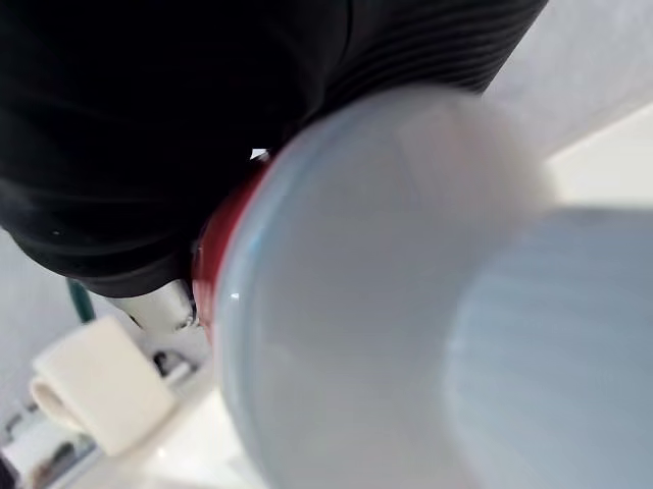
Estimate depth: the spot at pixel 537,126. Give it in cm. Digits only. 33.1
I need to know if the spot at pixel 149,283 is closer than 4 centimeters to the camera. no
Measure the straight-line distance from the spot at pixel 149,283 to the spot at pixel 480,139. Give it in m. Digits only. 0.082
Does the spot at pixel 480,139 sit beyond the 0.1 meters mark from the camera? no
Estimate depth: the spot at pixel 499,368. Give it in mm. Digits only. 48
